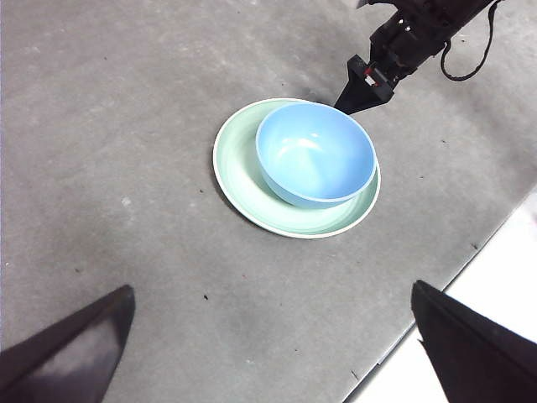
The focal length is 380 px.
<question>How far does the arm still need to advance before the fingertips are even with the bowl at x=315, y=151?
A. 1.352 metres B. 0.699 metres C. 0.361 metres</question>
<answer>C.</answer>
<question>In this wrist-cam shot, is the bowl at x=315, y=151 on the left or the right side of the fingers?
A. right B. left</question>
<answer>A.</answer>
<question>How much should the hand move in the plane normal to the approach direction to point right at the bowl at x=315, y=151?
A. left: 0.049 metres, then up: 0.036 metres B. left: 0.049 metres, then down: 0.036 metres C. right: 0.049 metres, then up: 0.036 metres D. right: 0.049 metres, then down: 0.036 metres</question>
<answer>D.</answer>
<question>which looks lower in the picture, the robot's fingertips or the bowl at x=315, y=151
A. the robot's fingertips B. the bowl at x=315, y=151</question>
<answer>A.</answer>
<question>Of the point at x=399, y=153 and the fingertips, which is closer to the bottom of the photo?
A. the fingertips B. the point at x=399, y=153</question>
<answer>A.</answer>
